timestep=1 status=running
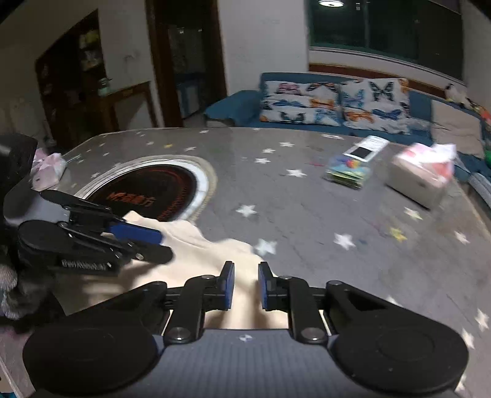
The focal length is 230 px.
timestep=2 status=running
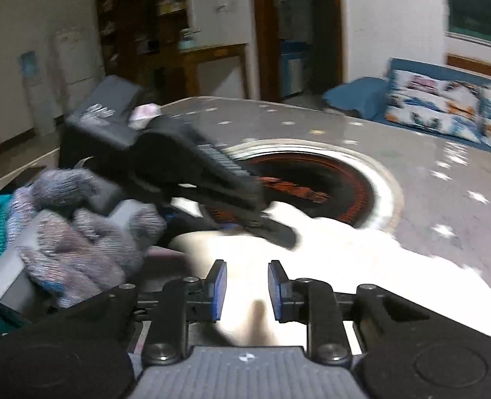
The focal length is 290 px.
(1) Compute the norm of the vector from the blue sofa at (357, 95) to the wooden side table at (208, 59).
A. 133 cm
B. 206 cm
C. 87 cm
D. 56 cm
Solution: A
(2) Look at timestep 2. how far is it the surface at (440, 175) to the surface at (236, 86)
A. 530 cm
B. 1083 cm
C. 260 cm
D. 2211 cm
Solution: C
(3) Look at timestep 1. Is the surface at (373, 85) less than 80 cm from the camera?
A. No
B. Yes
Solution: A
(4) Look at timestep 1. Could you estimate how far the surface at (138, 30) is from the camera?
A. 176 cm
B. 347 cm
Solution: A
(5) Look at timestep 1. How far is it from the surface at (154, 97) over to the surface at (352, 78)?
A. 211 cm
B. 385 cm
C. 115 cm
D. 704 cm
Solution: A
